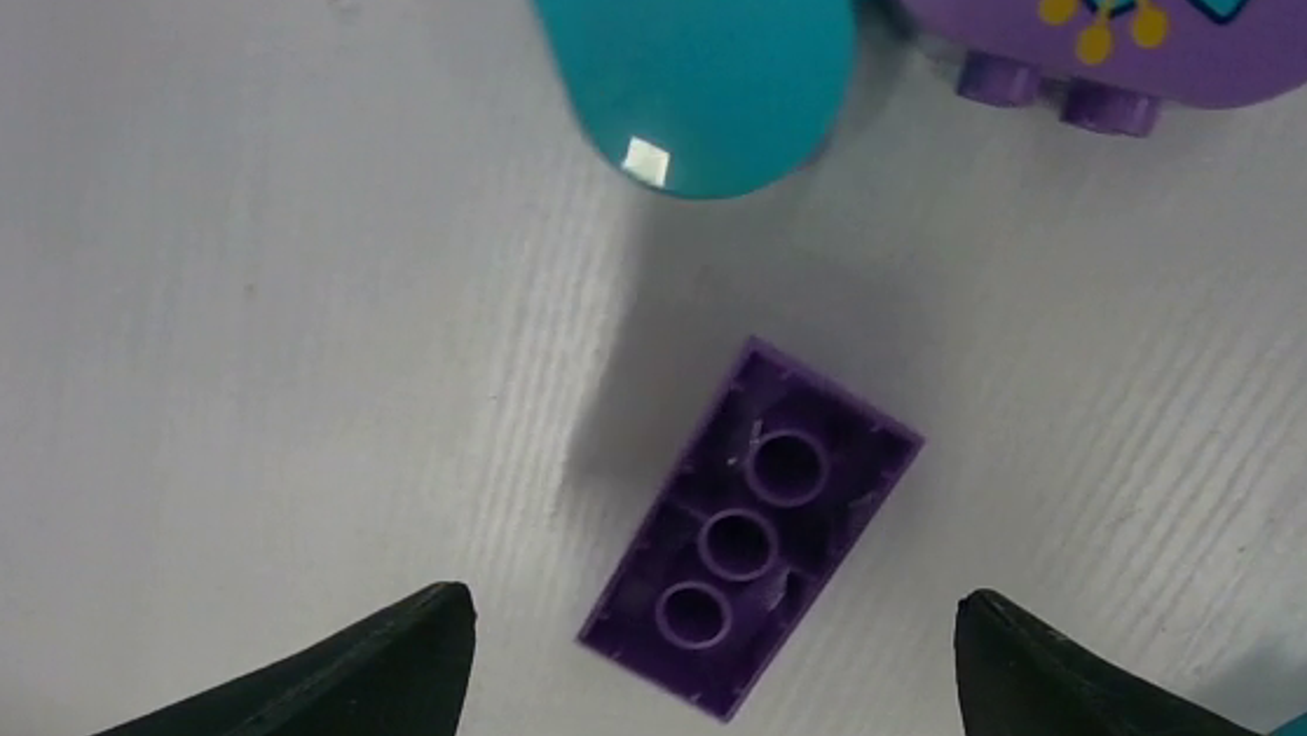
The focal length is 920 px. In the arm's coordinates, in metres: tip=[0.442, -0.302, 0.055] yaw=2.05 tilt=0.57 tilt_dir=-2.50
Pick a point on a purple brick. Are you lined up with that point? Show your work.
Purple brick: pixel (750, 530)
Spot straight below the gripper: (712, 593)
Error right in the picture ≈ 0.007 m
Error up in the picture ≈ 0.011 m
Picture right, in the arm's axes = (cos(yaw), sin(yaw)) = (cos(2.05), sin(2.05)) = (-0.461, 0.887)
Picture up, in the arm's axes = (-sin(yaw), cos(yaw)) = (-0.887, -0.461)
Move = error right × picture right + error up × picture up = 0.007 × (-0.461, 0.887) + 0.011 × (-0.887, -0.461) = (-0.013, 0.001) m
Goal = tip + move = (0.442, -0.302) + (-0.013, 0.001) = (0.429, -0.301) m
Length of the move = √((-0.013)² + 0.001²) = 0.013 m
Lined up (within 0.02 m)? 0.013 < 0.02, so yes
